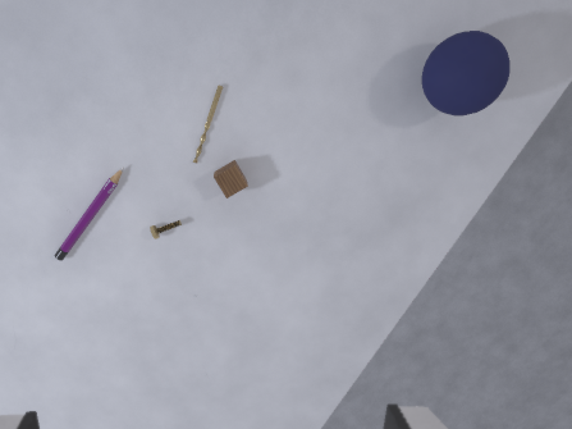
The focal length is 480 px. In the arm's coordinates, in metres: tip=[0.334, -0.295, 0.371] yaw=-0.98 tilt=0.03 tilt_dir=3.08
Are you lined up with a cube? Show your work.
Cube: at (230, 178)
Where the gripper would land: (218, 156)
Error right in the picture ≈ 0.010 m
Error up in the picture ≈ -0.014 m
Picture right, in the arm's axes = (cos(yaw), sin(yaw)) = (cos(-0.98), sin(-0.98)) = (0.557, -0.830)
Picture up, in the arm's axes = (-sin(yaw), cos(yaw)) = (0.830, 0.557)
Move = error right × picture right + error up × picture up = 0.010 × (0.557, -0.830) + (-0.014) × (0.830, 0.557) = (-0.006, -0.016) m
Goal = tip + move = (0.334, -0.295) + (-0.006, -0.016) = (0.328, -0.311) m
Distance to move = √((-0.006)² + (-0.016)²) = 0.017 m
Lined up (within 0.02 m)? 0.017 < 0.02, so yes
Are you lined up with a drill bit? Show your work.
Drill bit: at (209, 121)
Where the gripper would land: (218, 156)
Error right in the picture ≈ -0.007 m
Error up in the picture ≈ 0.029 m
Picture right, in the arm's axes = (cos(yaw), sin(yaw)) = (cos(-0.98), sin(-0.98)) = (0.557, -0.830)
Picture up, in the arm's axes = (-sin(yaw), cos(yaw)) = (0.830, 0.557)
Move = error right × picture right + error up × picture up = -0.007 × (0.557, -0.830) + 0.029 × (0.830, 0.557) = (0.020, 0.022) m
Goal = tip + move = (0.334, -0.295) + (0.020, 0.022) = (0.354, -0.273) m
Distance to move = √(0.020² + 0.022²) = 0.030 m
Lined up (within 0.02 m)? 0.030 ≥ 0.02, so no
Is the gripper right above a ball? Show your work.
Ball: at (466, 73)
Where the gripper would land: (218, 156)
Error right in the picture ≈ 0.166 m
Error up in the picture ≈ 0.066 m
Picture right, in the arm's axes = (cos(yaw), sin(yaw)) = (cos(-0.98), sin(-0.98)) = (0.557, -0.830)
Picture up, in the arm's axes = (-sin(yaw), cos(yaw)) = (0.830, 0.557)
Move = error right × picture right + error up × picture up = 0.166 × (0.557, -0.830) + 0.066 × (0.830, 0.557) = (0.147, -0.101) m
Goal = tip + move = (0.334, -0.295) + (0.147, -0.101) = (0.481, -0.396) m
Distance to move = √(0.147² + (-0.101)²) = 0.178 m
Lined up (within 0.02 m)? 0.178 ≥ 0.02, so no
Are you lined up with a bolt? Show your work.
Bolt: at (164, 228)
Where the gripper would land: (218, 156)
Error right in the picture ≈ -0.046 m
Error up in the picture ≈ -0.060 m
Picture right, in the arm's axes = (cos(yaw), sin(yaw)) = (cos(-0.98), sin(-0.98)) = (0.557, -0.830)
Picture up, in the arm's axes = (-sin(yaw), cos(yaw)) = (0.830, 0.557)
Move = error right × picture right + error up × picture up = -0.046 × (0.557, -0.830) + (-0.060) × (0.830, 0.557) = (-0.075, 0.005) m
Goal = tip + move = (0.334, -0.295) + (-0.075, 0.005) = (0.259, -0.290) m
Distance to move = √((-0.075)² + 0.005²) = 0.075 m
Lined up (within 0.02 m)? 0.075 ≥ 0.02, so no
